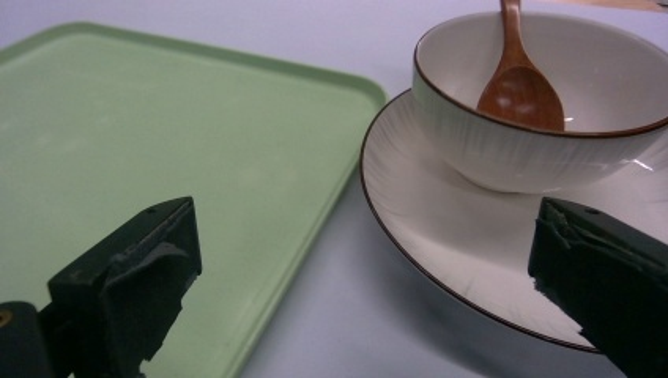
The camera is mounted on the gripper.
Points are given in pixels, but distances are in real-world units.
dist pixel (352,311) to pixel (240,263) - 6cm
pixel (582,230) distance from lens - 8cm
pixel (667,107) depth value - 15cm
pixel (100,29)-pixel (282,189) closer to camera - pixel (282,189)
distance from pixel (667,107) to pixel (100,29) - 47cm
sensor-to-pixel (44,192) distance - 22cm
